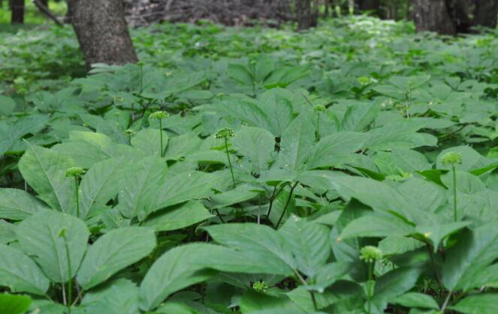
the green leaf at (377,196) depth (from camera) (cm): 90.2
